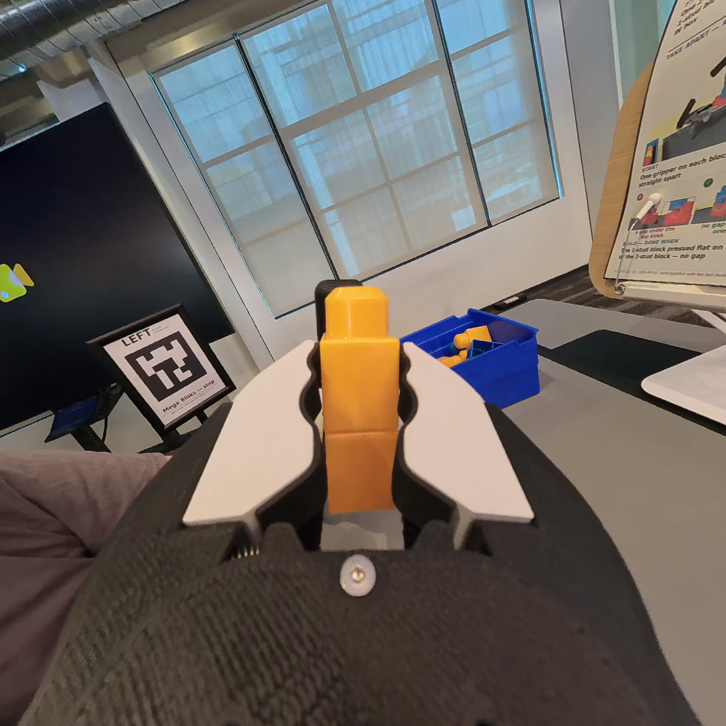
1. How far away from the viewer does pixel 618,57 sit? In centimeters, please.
220.5
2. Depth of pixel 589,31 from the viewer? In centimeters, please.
229.5
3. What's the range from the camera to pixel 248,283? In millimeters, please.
2772
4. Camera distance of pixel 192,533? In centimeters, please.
6.0
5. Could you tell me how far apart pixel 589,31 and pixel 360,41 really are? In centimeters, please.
173.3
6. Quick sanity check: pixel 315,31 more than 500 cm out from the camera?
no
